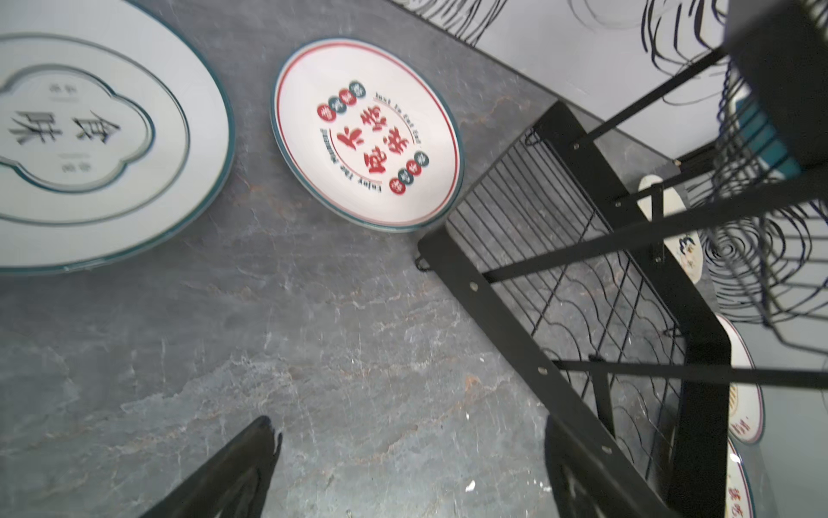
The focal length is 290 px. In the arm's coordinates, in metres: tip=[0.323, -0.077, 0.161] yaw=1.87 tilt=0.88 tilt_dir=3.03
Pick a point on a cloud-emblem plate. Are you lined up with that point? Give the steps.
Cloud-emblem plate: pixel (90, 135)
Spot straight below the gripper: (322, 391)
Offset right in the picture ≈ -0.172 m
Offset up in the picture ≈ 0.163 m
Picture right, in the arm's axes = (cos(yaw), sin(yaw)) = (cos(1.87), sin(1.87)) = (-0.295, 0.956)
Picture up, in the arm's axes = (-sin(yaw), cos(yaw)) = (-0.956, -0.295)
Move = offset right × picture right + offset up × picture up = -0.172 × (-0.295, 0.956) + 0.163 × (-0.956, -0.295) = (-0.105, -0.213) m
New position = tip + move = (0.323, -0.077) + (-0.105, -0.213) = (0.218, -0.290) m
Distance to move = √((-0.105)² + (-0.213)²) = 0.237 m
Lined up (within 0.02 m)? 0.237 ≥ 0.02, so no
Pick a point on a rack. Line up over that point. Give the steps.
Rack: pixel (582, 291)
Spot straight below the gripper: (322, 391)
Offset right in the picture ≈ 0.307 m
Offset up in the picture ≈ 0.099 m
Picture right, in the arm's axes = (cos(yaw), sin(yaw)) = (cos(1.87), sin(1.87)) = (-0.295, 0.956)
Picture up, in the arm's axes = (-sin(yaw), cos(yaw)) = (-0.956, -0.295)
Move = offset right × picture right + offset up × picture up = 0.307 × (-0.295, 0.956) + 0.099 × (-0.956, -0.295) = (-0.185, 0.264) m
New position = tip + move = (0.323, -0.077) + (-0.185, 0.264) = (0.138, 0.187) m
Distance to move = √((-0.185)² + 0.264²) = 0.322 m
Lined up to begin with (within 0.02 m)? 0.322 ≥ 0.02, so no
